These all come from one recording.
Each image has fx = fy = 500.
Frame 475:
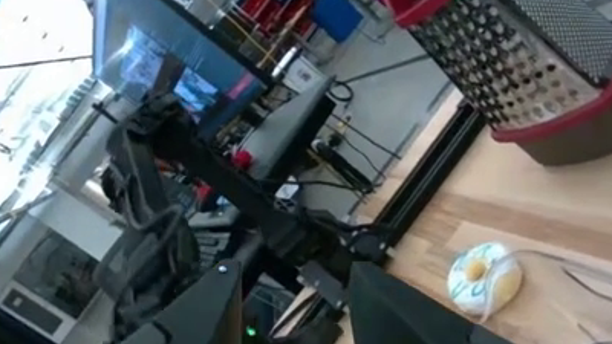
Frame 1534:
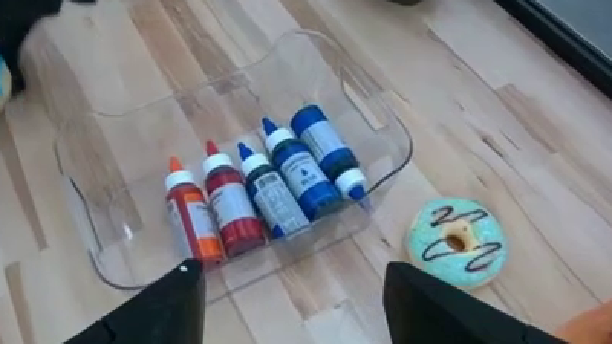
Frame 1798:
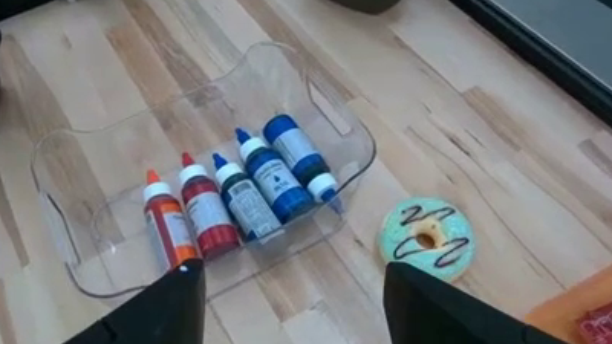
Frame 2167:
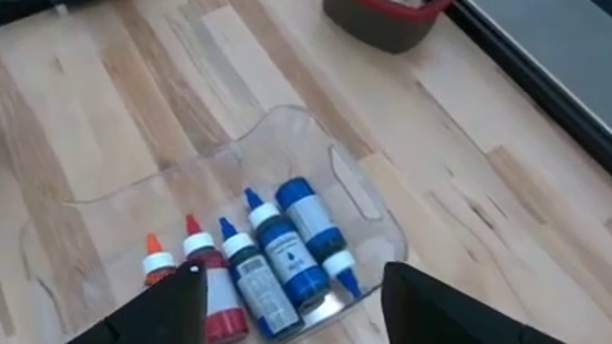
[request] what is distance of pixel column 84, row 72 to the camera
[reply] 56 cm
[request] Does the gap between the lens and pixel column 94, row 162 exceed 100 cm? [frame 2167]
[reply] No
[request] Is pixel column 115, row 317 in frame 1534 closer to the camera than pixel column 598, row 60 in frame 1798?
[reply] Yes
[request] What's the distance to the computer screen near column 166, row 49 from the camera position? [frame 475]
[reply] 114 cm
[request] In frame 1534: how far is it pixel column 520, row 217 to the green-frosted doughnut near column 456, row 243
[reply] 9 cm
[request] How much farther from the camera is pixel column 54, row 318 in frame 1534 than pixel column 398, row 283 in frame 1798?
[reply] 31 cm
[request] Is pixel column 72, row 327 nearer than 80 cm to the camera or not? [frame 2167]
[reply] Yes
